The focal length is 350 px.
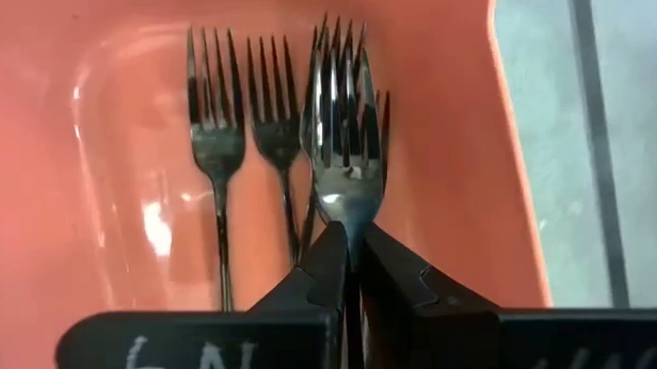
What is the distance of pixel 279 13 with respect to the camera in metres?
0.157

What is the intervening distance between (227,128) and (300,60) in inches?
1.87

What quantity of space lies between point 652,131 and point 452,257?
59.70 inches

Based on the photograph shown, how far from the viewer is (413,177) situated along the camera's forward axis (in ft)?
0.554

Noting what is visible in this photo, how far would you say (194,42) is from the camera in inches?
6.23

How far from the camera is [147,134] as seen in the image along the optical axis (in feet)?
0.517

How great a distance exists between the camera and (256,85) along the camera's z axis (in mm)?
164

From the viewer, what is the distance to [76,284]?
0.149m

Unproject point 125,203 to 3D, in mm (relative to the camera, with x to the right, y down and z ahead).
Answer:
(-92, 8, 155)

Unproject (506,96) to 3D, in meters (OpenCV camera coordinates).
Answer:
(0.059, -0.029, 0.114)

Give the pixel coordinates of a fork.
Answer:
[347, 151]

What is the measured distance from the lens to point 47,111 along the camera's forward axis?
145 mm

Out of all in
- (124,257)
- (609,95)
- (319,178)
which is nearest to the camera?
(319,178)

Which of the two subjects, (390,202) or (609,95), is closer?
(390,202)

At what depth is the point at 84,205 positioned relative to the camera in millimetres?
152

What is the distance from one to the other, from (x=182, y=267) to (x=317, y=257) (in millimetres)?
105

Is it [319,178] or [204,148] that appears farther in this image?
[204,148]

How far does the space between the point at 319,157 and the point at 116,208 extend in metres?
0.101
